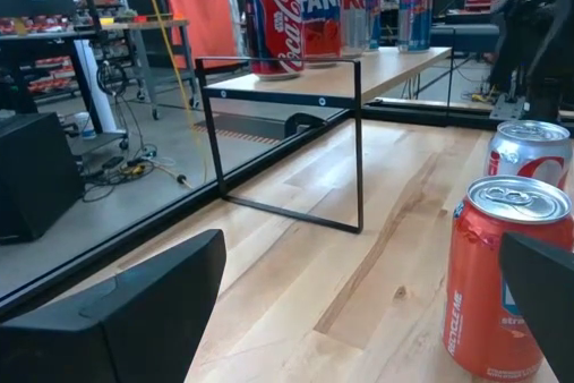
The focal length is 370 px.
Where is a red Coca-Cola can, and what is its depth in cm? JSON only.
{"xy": [273, 3], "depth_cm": 39.4}
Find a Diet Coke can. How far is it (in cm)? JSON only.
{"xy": [529, 149], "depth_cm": 28.6}
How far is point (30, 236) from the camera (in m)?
1.982
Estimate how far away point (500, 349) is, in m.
0.215
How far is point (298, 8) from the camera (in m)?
0.410
